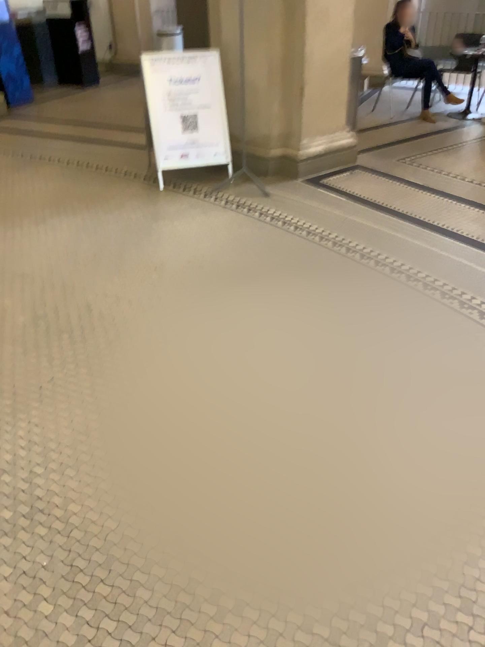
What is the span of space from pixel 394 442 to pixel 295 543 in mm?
608

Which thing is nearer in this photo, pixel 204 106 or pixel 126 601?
pixel 126 601

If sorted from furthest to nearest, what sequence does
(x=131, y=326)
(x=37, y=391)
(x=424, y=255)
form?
(x=424, y=255), (x=131, y=326), (x=37, y=391)

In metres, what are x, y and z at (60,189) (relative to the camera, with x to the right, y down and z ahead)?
(-1.57, -1.13, 4.61)

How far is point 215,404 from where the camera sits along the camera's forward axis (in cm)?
231

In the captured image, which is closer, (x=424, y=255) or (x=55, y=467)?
(x=55, y=467)

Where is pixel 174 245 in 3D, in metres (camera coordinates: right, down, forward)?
(-0.47, -0.52, 3.63)

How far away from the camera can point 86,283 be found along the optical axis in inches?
126

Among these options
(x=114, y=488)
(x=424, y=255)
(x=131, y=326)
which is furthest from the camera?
(x=424, y=255)

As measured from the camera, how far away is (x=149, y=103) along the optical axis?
177 inches

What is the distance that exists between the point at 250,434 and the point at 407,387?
2.44 ft

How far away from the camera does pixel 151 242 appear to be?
145 inches

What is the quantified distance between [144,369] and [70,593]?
108 centimetres

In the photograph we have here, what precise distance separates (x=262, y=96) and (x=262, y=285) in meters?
2.29

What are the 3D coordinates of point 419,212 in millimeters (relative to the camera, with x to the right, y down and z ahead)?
(1312, -816, 4016)

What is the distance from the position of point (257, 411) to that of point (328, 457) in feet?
1.22

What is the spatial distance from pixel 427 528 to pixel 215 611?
74 centimetres

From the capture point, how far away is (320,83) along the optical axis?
4.91 metres

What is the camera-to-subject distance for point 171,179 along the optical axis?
15.5 feet

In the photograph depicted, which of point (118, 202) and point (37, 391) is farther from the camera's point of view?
point (118, 202)

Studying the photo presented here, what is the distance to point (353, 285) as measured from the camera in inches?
123

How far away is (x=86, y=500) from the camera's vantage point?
6.21ft

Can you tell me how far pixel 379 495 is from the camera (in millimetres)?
1886
